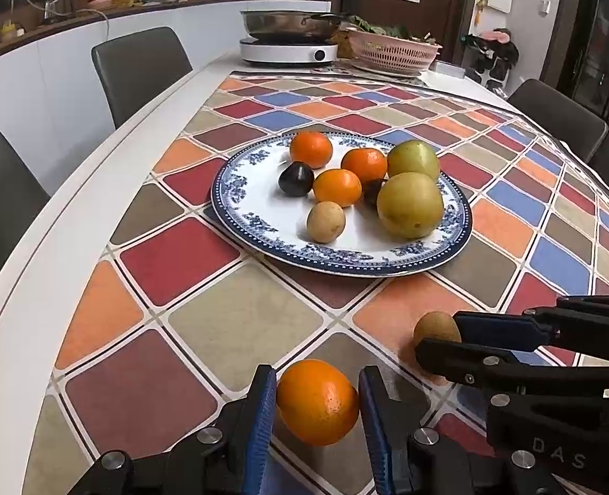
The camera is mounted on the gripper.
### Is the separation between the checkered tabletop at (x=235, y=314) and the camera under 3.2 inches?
No

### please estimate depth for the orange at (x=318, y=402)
4.2 inches

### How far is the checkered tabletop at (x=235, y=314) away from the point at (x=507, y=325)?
5.9 inches

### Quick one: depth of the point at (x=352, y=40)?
27.6 inches

